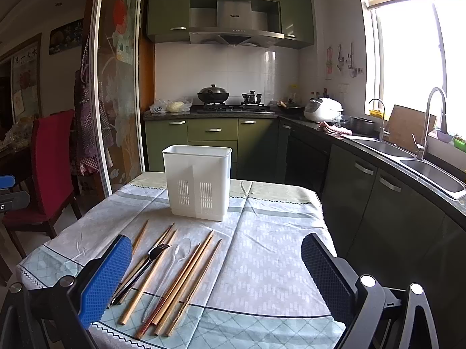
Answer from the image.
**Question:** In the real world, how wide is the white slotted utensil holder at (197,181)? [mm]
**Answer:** 140 millimetres

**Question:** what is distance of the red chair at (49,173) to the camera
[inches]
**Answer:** 36 inches

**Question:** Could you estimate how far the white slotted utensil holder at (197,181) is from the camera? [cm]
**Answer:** 43 centimetres

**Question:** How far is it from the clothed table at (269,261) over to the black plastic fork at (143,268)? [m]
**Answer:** 0.22 metres

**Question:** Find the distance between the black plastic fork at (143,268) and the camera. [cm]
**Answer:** 33 centimetres

